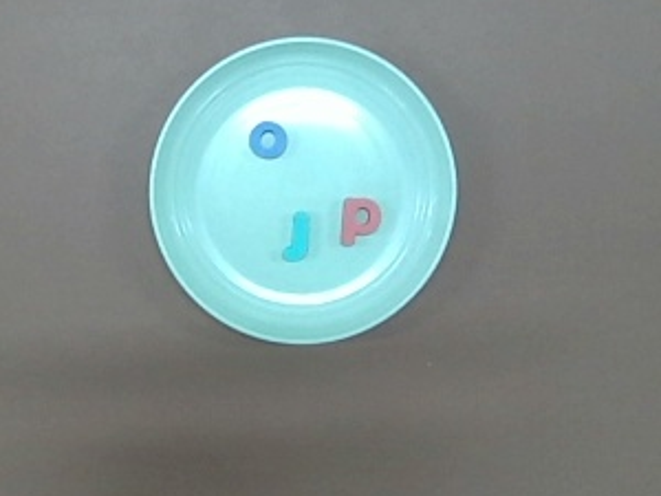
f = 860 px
Input: Depth estimate for the green plate at (230, 252), please. Report lengths in centimeters.
Output: The green plate at (230, 252) appears at a camera distance of 56.9 cm.
Input: The surface at (549, 164) — depth, in centimeters?
Output: The z-distance from the camera to the surface at (549, 164) is 59.1 cm.
Input: How far is it from the green plate at (230, 252) over to the surface at (384, 206), in centimeters?
Output: Straight-line distance, the green plate at (230, 252) to the surface at (384, 206): 10.7 cm.
Input: From the camera, how far is the surface at (384, 294), in centimeters?
Output: From the lens, the surface at (384, 294) is about 57.1 cm away.
Input: how far away is the surface at (384, 206) from the camera in this shot
Report lengths in centimeters.
Output: Seen from the camera, the surface at (384, 206) lies at a depth of 57.7 cm.
Input: Along the viewing direction, how far away is the surface at (201, 333), in centimeters?
Output: The estimated depth of the surface at (201, 333) from the camera is 57.9 cm.
Input: How far away does the surface at (600, 195) sit from the point where this was shot, in centimeters?
Output: The z-distance from the camera to the surface at (600, 195) is 59.6 cm.
Input: Estimate the true distance between the surface at (76, 461) and the surface at (600, 195). Report lengths in centimeters.
Output: As the crow flies, the surface at (76, 461) to the surface at (600, 195) is 40.2 cm.
